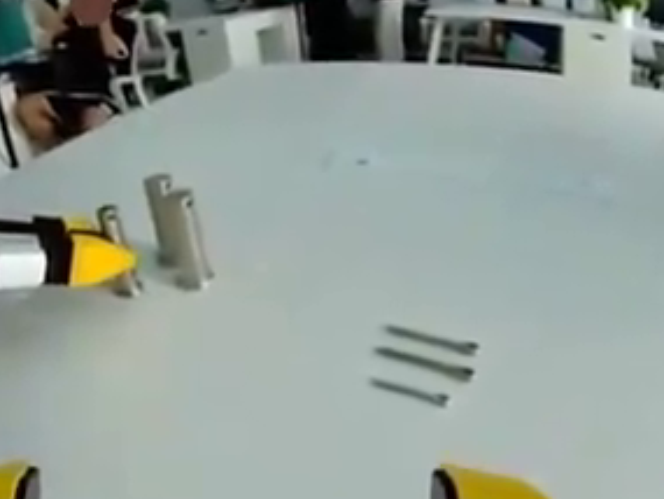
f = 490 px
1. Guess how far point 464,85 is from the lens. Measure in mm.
The depth at point 464,85 is 810 mm.
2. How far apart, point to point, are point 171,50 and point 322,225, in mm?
The actual distance between point 171,50 and point 322,225 is close to 3626 mm.
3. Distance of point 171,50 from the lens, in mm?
Judging by eye, point 171,50 is 3455 mm from the camera.
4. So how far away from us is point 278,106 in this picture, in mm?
In camera coordinates, point 278,106 has a depth of 736 mm.
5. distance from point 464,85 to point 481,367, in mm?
The vector from point 464,85 to point 481,367 has a length of 678 mm.
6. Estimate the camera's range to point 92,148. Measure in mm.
The distance between the lens and point 92,148 is 635 mm.
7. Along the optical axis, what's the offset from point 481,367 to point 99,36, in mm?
Behind point 481,367, at a greater camera distance, sits point 99,36, by 1853 mm.
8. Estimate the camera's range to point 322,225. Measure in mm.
From where the picture was taken, point 322,225 is about 386 mm away.
